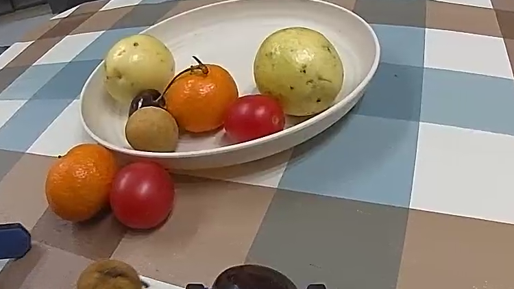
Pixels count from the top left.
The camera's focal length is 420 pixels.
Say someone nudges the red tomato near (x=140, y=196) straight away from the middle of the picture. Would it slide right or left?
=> left
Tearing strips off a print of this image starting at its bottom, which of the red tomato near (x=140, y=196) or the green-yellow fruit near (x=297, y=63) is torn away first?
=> the red tomato
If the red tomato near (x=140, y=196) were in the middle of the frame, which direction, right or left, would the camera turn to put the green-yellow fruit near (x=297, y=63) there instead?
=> right
